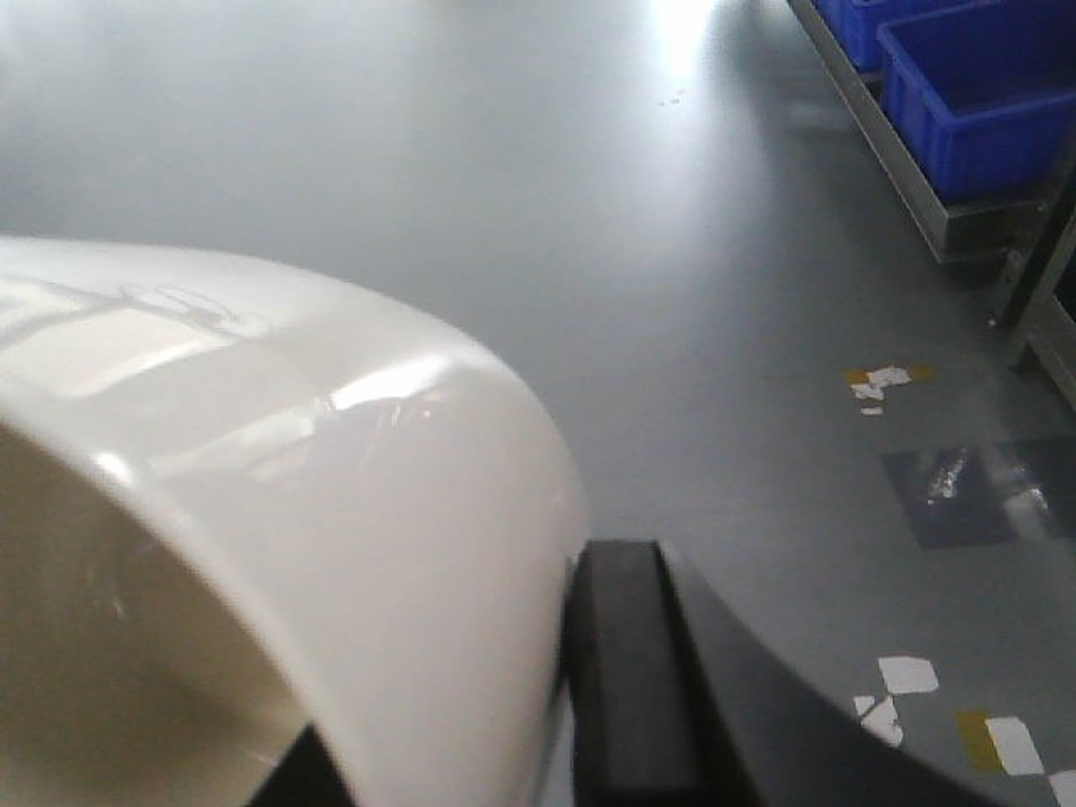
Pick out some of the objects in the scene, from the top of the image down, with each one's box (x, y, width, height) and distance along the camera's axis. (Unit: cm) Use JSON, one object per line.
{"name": "blue plastic crate", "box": [879, 0, 197, 202], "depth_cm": 153.4}
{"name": "metal rack", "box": [789, 0, 252, 262], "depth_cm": 132.6}
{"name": "metal rack", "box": [1009, 207, 67, 200], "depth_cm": 122.1}

